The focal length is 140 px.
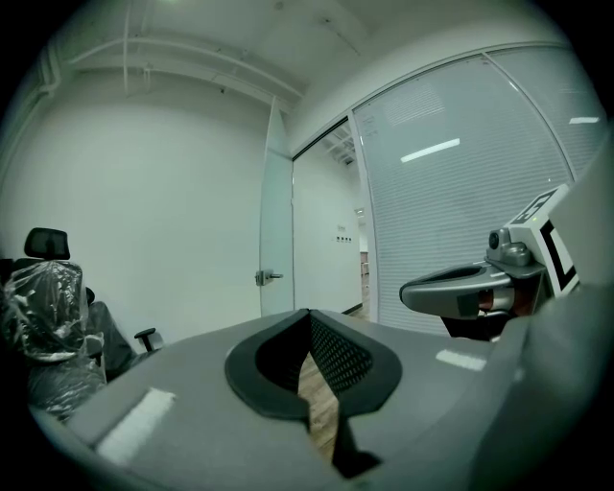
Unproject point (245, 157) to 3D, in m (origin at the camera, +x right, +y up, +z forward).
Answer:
(-0.709, 0.973, 1.419)

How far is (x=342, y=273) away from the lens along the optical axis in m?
2.341

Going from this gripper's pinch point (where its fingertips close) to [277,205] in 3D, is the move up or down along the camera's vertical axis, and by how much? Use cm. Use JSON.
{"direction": "up", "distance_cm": 31.5}

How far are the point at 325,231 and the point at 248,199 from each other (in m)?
1.174

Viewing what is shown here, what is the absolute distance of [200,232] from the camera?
109.8 cm

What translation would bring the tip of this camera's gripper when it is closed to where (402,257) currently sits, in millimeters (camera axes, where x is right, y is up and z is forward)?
(490, -19, 574)

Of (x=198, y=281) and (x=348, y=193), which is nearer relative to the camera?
(x=198, y=281)

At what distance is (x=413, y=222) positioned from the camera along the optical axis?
2.110ft

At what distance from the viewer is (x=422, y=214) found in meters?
0.613

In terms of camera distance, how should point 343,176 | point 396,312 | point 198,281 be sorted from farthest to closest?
point 343,176 > point 198,281 > point 396,312

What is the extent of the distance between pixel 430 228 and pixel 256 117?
91.09 inches

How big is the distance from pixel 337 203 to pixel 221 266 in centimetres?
201.4

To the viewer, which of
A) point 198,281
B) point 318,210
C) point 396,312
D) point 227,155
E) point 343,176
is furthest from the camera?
point 343,176

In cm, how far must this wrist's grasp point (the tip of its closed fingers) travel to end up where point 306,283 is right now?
173.6

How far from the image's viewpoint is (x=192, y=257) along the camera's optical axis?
1.035m

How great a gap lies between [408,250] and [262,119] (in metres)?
2.316

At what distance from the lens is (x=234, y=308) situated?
4.032 ft

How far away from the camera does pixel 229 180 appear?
4.261 ft

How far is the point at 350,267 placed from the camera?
8.277 feet

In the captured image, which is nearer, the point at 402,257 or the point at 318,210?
the point at 402,257

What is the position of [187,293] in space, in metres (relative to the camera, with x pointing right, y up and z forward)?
(-1.010, -0.423, 0.973)

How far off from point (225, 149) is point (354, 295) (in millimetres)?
2918

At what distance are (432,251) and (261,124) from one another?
7.580 ft

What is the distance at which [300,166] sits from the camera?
1.940m

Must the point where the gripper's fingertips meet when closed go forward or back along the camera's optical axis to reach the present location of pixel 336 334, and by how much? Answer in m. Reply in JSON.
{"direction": "back", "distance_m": 0.032}

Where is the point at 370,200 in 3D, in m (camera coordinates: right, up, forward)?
(0.381, 0.261, 0.820)
